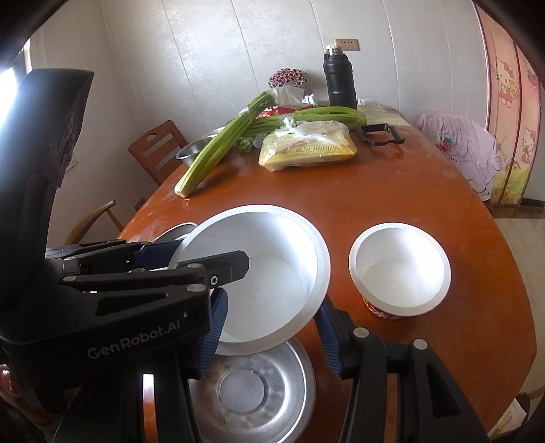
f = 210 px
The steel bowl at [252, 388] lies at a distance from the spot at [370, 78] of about 129.7 cm.
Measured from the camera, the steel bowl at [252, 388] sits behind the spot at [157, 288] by 10.2 cm.
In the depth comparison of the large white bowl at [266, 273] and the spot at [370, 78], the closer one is the large white bowl at [266, 273].
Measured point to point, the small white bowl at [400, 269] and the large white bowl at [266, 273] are 16.4 cm apart.
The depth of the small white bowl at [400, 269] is 20.9 cm.
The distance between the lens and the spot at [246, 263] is 13.5 cm.
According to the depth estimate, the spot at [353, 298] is 21.4 cm from the camera.
